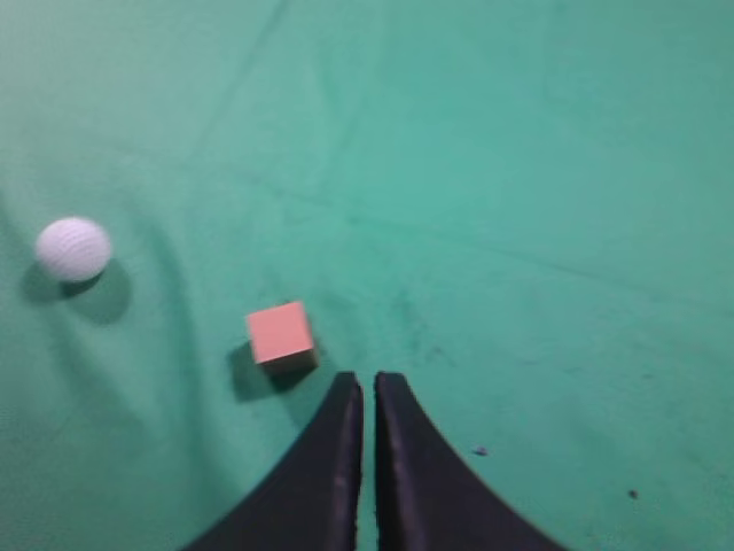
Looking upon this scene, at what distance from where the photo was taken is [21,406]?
0.33 meters

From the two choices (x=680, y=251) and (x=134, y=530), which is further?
(x=680, y=251)

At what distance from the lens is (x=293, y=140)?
42.6cm

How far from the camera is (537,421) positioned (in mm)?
312

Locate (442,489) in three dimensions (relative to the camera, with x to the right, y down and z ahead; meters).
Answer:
(0.010, 0.031, 0.075)

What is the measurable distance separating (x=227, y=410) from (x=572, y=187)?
0.884 feet

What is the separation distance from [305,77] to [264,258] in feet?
0.57

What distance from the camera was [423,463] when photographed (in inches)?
3.20

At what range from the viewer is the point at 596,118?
1.394 ft

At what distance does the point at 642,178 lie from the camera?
0.39m

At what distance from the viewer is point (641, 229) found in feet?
1.22

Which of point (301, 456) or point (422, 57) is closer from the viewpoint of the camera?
point (301, 456)

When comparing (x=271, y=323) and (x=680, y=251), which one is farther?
(x=680, y=251)

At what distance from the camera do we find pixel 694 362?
0.33 m

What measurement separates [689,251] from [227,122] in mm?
340

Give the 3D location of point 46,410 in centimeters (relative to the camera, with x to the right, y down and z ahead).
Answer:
(-18.5, 8.9, 32.4)

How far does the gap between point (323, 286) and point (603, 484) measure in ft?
0.63

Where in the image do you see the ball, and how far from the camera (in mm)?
(75, 248), 335 mm

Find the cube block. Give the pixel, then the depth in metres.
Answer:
(281,333), 0.311 metres
